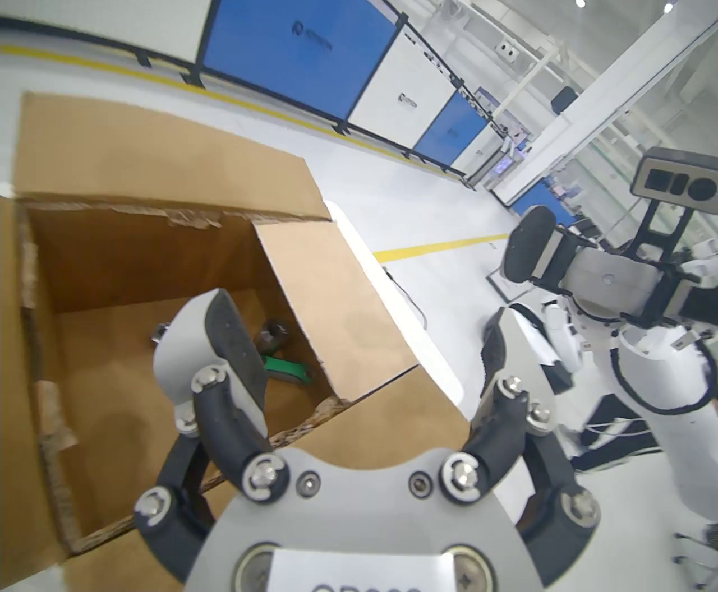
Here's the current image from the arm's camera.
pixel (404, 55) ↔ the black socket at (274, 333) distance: 10.4 feet
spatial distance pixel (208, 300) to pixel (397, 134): 12.7 feet
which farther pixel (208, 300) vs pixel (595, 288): Pixel (595, 288)
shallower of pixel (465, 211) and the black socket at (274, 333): The black socket at (274, 333)
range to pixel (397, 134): 11.0 feet
